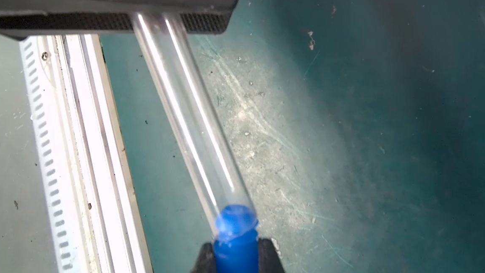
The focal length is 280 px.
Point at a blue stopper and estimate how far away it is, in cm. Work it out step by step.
Position in the image: (234, 246)
Edge pixels: (213, 251), (257, 250)
Size in the image = √((257 - 213)² + (251 - 250)²) = 44 px
True size ≈ 1.3 cm
Depth = focal length · true size / size in the image = 280 · 1.3 / 44 = 8.3 cm
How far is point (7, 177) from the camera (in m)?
0.375
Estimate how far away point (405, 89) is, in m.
0.172
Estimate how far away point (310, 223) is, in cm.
19.5
